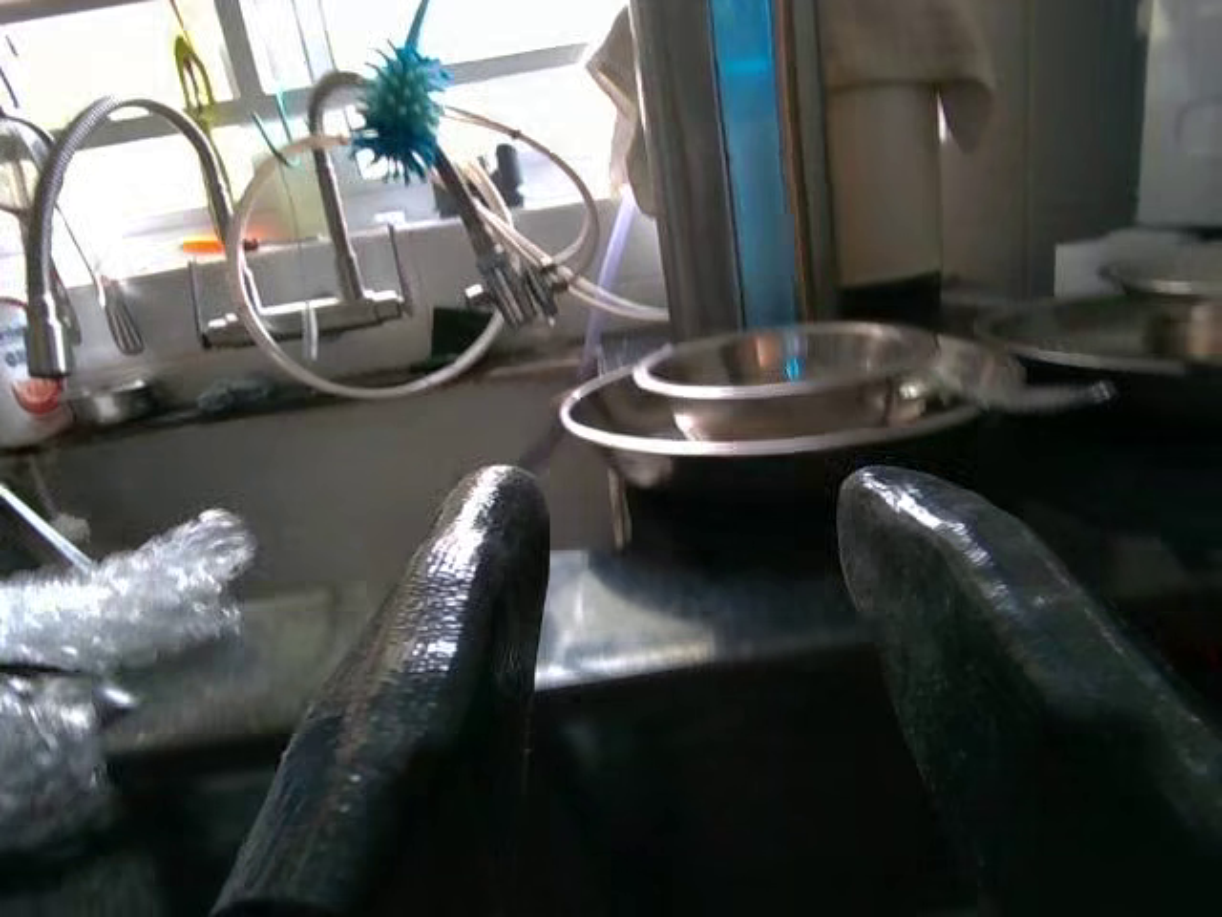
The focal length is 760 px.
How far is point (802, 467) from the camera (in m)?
0.244
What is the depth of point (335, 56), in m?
0.679
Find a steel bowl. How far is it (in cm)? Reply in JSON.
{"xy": [850, 354], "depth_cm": 34.5}
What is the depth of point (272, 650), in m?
0.241
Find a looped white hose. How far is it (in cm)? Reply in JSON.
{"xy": [243, 295], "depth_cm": 65.3}
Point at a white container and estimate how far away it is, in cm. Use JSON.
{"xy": [35, 411], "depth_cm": 67.7}
